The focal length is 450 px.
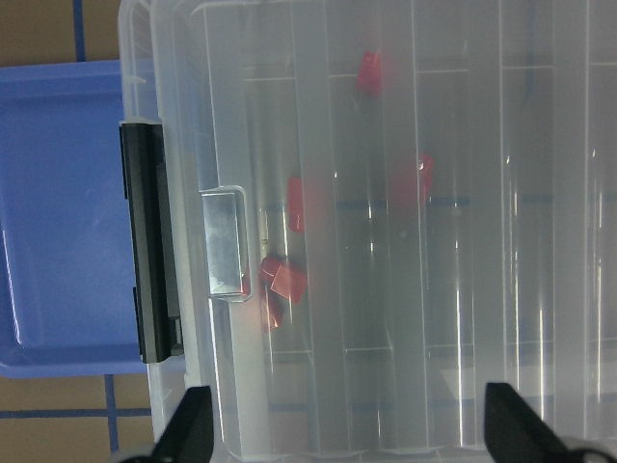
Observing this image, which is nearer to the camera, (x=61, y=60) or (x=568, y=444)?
(x=568, y=444)

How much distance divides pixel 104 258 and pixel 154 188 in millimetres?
219

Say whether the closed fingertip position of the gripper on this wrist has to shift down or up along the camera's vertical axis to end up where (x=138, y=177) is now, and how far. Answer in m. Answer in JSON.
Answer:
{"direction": "up", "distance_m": 0.097}

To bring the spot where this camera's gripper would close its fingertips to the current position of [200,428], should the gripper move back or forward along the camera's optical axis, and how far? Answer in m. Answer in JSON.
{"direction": "back", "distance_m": 0.030}

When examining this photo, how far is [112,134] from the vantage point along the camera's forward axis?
478 mm

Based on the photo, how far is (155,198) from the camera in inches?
12.61

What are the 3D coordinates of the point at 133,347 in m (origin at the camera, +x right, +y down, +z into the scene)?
(-0.200, 0.129, 0.504)

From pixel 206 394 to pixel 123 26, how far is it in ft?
0.88

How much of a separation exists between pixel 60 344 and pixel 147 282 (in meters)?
0.27

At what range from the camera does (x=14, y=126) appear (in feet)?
1.57

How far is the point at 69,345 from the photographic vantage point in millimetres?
508

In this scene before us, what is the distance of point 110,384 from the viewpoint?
0.52 m

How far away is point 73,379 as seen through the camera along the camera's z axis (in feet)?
1.69

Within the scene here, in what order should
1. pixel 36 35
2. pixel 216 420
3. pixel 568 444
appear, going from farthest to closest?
pixel 36 35 → pixel 216 420 → pixel 568 444

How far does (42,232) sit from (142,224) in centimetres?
24.7

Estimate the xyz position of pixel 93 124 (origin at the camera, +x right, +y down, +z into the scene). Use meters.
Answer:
(-0.232, -0.116, 0.477)

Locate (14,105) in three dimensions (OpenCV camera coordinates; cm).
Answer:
(-31.6, -13.6, 47.5)

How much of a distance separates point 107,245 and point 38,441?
256 millimetres

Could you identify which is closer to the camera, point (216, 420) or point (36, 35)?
point (216, 420)

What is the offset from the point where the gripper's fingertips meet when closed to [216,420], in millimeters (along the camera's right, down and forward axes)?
(-82, 80, 168)

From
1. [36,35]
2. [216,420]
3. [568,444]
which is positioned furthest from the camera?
[36,35]

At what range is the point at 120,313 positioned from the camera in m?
0.50

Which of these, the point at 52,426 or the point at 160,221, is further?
the point at 52,426

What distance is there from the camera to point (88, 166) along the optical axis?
48.3 cm

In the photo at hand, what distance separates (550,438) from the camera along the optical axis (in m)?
0.11

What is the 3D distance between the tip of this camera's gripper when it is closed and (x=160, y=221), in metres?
0.21

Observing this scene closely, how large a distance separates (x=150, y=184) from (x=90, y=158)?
0.691ft
